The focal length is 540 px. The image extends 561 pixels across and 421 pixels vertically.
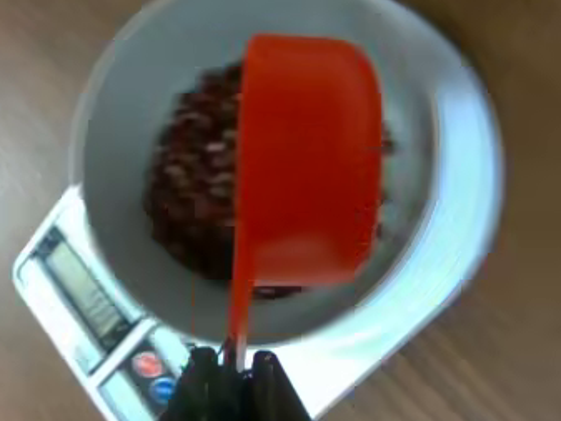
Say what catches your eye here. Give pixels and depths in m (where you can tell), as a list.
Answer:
- scoop (307, 180)
- scale (90, 303): 0.257 m

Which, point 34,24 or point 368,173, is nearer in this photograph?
point 368,173

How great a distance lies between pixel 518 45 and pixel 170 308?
0.573ft

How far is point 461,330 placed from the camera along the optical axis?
0.745 ft

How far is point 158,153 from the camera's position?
20.7 cm

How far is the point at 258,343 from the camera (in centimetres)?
16.3

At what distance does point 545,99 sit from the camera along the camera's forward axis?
0.222 m

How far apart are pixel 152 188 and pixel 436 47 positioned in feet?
0.385

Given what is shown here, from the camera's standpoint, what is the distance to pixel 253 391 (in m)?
0.077

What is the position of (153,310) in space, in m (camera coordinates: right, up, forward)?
(-0.041, -0.032, 0.173)

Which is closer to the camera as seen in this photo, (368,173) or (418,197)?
(368,173)

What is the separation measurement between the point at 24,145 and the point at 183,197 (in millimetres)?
146

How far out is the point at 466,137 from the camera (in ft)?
0.627

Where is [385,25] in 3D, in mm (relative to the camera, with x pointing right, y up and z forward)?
(30, 54, 157)

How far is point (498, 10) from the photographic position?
22.9cm

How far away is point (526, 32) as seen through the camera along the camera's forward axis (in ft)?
0.739

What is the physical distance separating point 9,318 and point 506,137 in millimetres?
267

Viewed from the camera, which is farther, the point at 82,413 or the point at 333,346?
the point at 82,413
